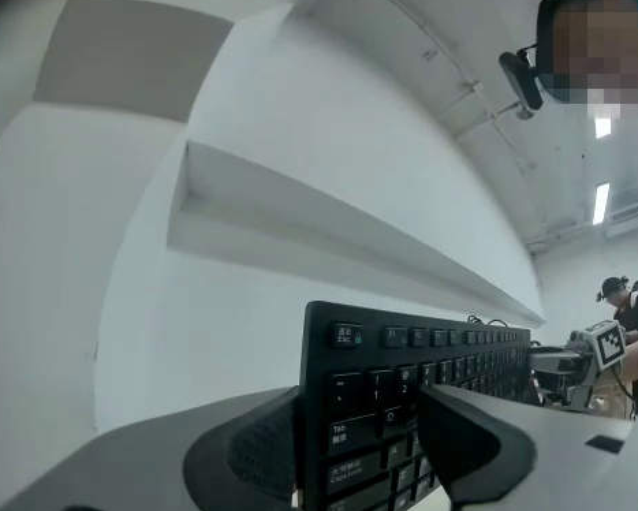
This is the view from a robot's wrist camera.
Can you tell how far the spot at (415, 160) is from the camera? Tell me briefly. About 0.834 m from the camera.
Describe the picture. A gripper's dark jaws are around a black keyboard in a white-walled room, with people and some equipment off to the right.
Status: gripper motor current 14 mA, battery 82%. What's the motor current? The gripper motor current is 14 mA.
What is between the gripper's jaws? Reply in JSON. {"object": "black keyboard", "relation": "between", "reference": "gripper jaws"}
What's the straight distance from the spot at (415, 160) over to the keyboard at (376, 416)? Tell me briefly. approx 0.996 m
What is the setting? A white-walled indoor room
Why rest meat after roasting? Resting lets the juices redistribute so the meat stays moist when it's cut.
